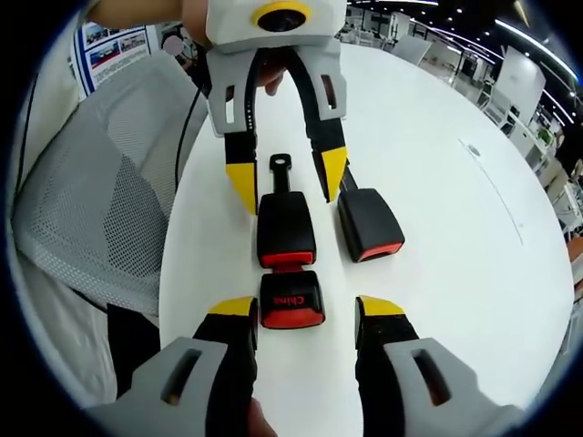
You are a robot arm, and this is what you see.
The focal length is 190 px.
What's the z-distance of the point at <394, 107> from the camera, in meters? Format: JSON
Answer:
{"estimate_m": 0.376}
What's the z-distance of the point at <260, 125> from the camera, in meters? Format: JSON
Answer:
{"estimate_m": 0.314}
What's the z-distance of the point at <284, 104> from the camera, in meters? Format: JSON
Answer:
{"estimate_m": 0.361}
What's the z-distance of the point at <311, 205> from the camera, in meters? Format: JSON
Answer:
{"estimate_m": 0.221}
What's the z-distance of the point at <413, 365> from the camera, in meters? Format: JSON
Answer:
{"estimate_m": 0.042}
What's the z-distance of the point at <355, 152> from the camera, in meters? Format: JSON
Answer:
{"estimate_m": 0.275}
